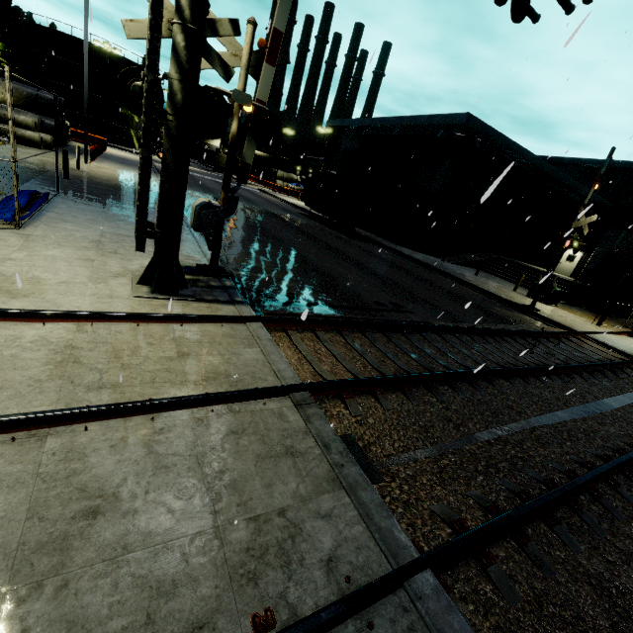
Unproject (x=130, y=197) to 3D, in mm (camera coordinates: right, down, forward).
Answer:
(-8274, -5290, 14047)

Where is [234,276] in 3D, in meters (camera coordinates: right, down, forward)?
(-2.28, -1.12, 8.83)

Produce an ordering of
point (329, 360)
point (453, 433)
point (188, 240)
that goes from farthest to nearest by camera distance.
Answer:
1. point (188, 240)
2. point (329, 360)
3. point (453, 433)

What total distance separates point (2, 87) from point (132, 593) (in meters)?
35.9

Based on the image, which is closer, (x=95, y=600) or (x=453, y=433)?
(x=95, y=600)

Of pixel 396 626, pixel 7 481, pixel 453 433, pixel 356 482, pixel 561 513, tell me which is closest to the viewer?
pixel 396 626

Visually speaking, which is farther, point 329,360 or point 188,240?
point 188,240

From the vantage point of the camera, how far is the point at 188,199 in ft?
66.3

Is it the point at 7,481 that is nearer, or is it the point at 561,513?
the point at 7,481

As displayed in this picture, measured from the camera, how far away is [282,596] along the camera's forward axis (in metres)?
2.23

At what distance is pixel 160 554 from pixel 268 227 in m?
17.8

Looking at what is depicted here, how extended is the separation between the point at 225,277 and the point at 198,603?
21.7 ft

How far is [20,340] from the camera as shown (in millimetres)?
3857

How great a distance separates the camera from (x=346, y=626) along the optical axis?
2182 millimetres

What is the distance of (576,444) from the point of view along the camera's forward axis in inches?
220

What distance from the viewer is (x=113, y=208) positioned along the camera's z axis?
1134 centimetres

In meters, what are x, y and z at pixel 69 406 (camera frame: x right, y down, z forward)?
(-2.48, 0.91, 3.19)

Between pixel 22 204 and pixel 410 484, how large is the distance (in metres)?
10.8

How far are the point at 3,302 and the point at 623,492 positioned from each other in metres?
9.30

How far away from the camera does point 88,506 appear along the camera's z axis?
2414 millimetres

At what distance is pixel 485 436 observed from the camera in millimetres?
5203

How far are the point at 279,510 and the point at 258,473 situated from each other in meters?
0.42

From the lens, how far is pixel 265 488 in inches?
117
